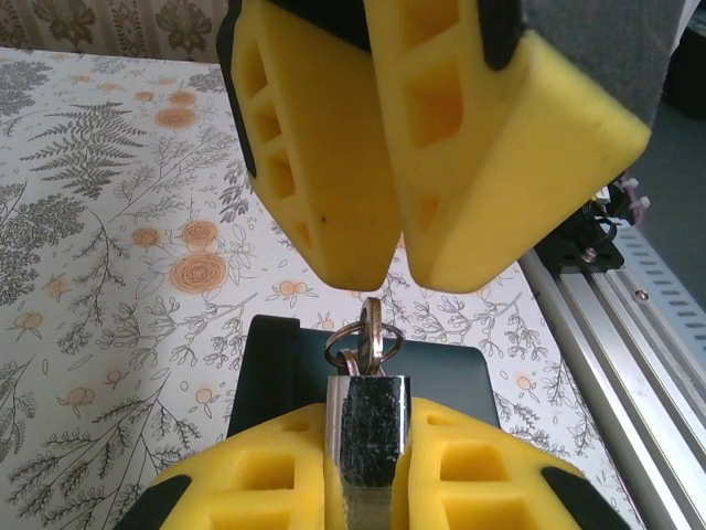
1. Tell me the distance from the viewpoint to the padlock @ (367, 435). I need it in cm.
approximately 7.2 cm
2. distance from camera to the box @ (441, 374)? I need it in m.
approximately 0.131 m
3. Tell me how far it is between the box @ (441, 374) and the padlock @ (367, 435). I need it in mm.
approximately 64 mm
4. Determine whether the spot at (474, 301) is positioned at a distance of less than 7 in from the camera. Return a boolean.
false
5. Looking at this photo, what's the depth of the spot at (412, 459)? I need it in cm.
approximately 6.7 cm
